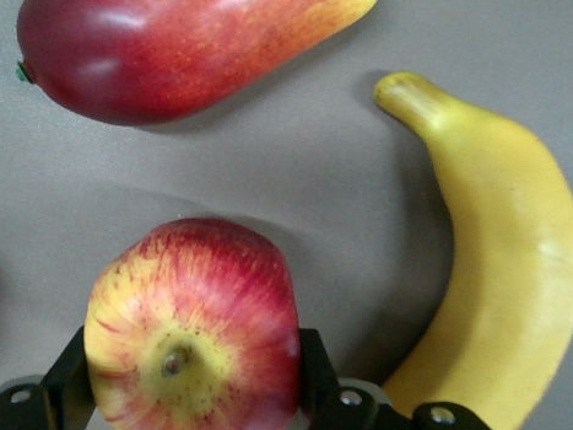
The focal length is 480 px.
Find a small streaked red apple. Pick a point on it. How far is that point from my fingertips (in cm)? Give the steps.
Where the fingertips would meet: at (198, 365), depth ≈ 16.4 cm
Small streaked red apple: at (195, 338), depth ≈ 12.9 cm
Forward = object depth - fingertip depth = 12.9 - 16.4 = -3.5 cm
Right of the fingertips ≈ 0.1 cm
Down from the fingertips ≈ -2.1 cm
Distance = √(forward² + right² + down²) = √((-3.5)² + 0.1² + (-2.1)²) = 4.1 cm
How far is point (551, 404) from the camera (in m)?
0.200
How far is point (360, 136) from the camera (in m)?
0.192
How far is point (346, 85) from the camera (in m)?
0.191
